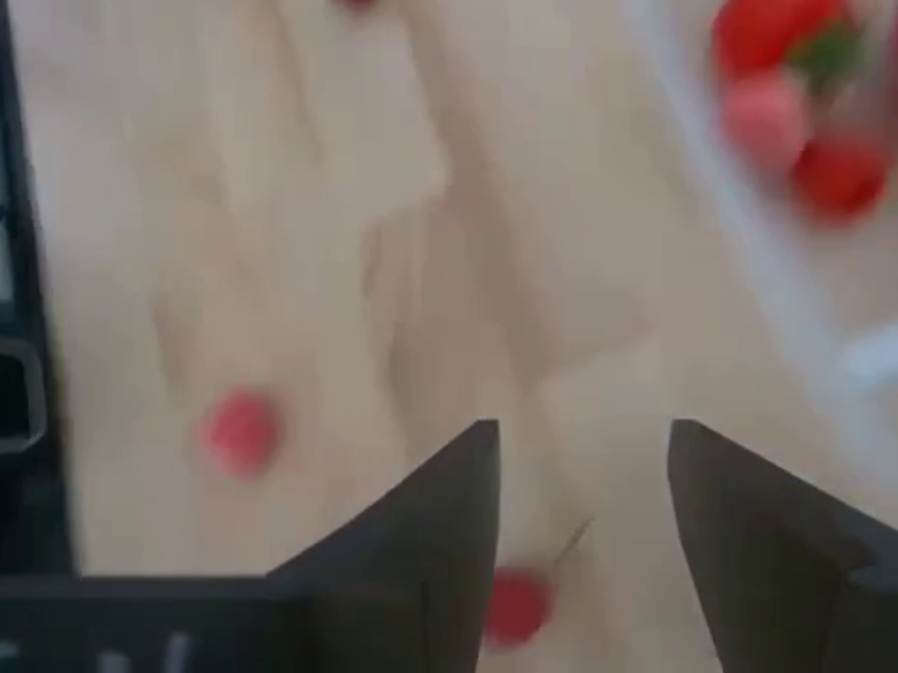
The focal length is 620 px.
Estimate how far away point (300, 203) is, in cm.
24.3
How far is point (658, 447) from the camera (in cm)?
18.8
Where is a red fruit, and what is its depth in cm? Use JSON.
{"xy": [771, 16], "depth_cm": 16.3}
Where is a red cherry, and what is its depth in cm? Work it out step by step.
Pixel: (241, 426)
Edge pixels: (218, 459), (273, 404)
Apparent size = √((273 - 218)² + (459 - 404)²) = 78 px
Real size ≈ 2.6 cm
Depth = focal length × real size / apparent size = 620 × 2.6 / 78 = 20.7 cm
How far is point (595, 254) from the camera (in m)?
0.204
